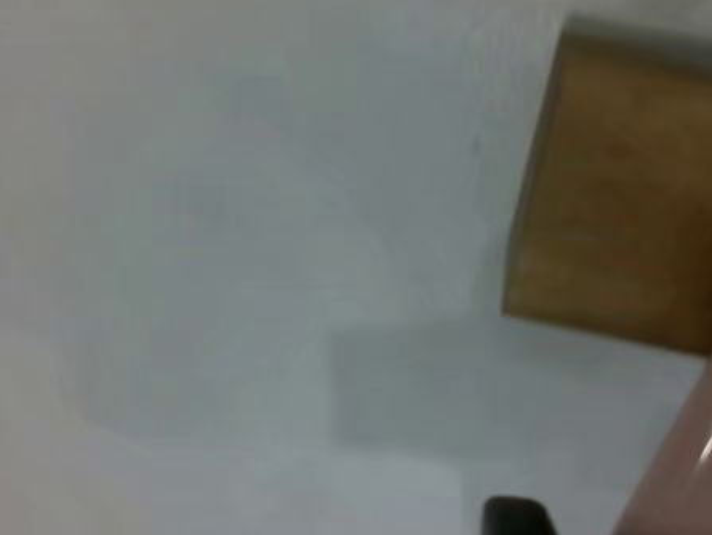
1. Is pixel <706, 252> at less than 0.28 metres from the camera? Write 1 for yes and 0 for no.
1
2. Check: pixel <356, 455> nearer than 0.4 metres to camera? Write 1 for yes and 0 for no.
1
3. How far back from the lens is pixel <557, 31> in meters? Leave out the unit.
0.143
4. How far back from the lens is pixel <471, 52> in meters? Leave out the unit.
0.146
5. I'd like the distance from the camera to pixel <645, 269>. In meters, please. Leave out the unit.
0.124
